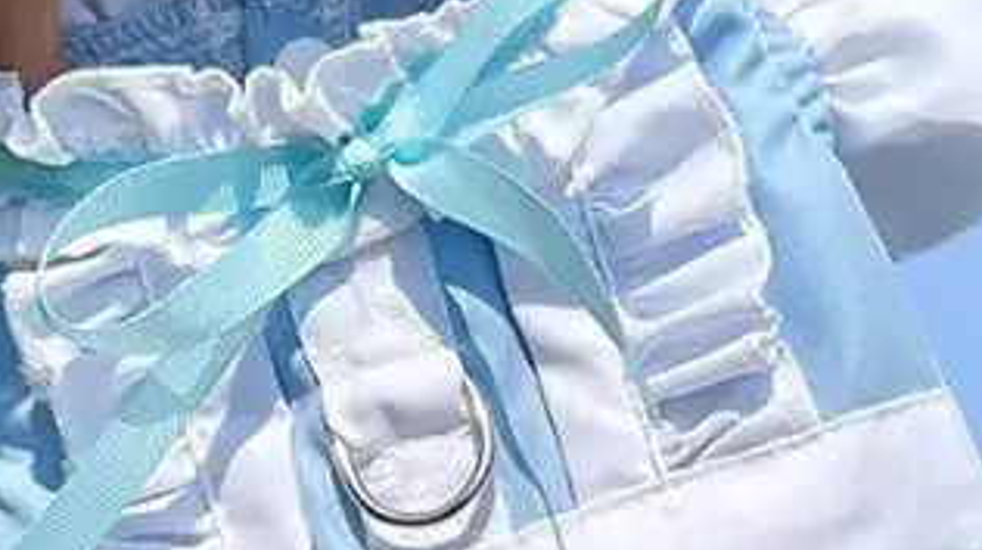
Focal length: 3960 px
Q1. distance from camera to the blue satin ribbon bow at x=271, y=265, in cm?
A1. The blue satin ribbon bow at x=271, y=265 sits about 60.2 centimetres away.

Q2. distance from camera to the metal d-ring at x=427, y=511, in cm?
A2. The metal d-ring at x=427, y=511 sits about 61.0 centimetres away.

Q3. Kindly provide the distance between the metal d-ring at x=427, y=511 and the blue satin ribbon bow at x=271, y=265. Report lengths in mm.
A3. Somewhere around 44 millimetres.

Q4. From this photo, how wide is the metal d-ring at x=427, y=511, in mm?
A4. Looks like 23 millimetres.

